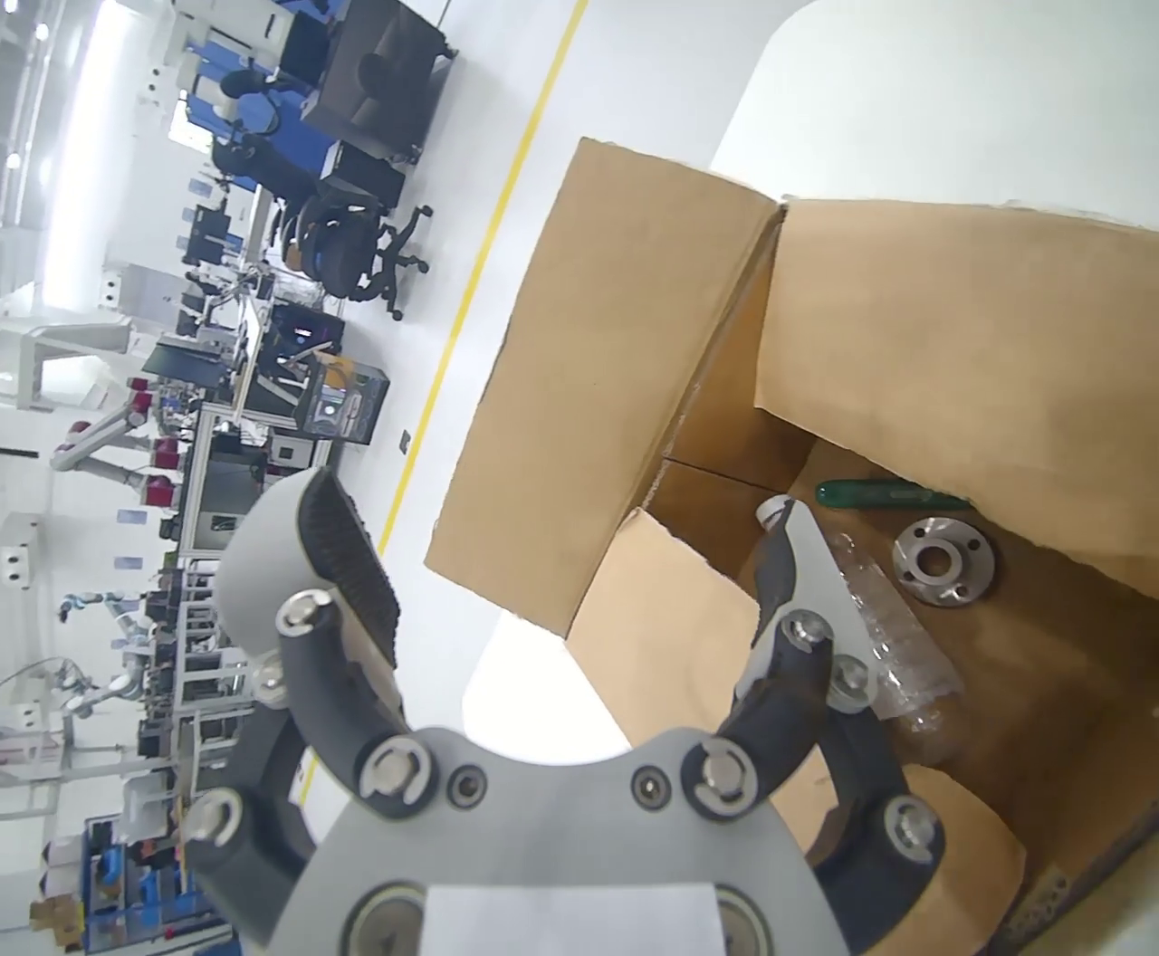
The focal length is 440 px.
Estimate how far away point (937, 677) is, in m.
0.26
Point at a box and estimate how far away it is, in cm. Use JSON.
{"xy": [665, 307], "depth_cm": 25.7}
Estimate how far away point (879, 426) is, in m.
0.23
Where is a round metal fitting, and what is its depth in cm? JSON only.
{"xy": [943, 559], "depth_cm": 28.1}
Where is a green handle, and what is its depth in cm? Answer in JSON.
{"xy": [847, 492], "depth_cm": 31.5}
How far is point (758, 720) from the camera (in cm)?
6.9
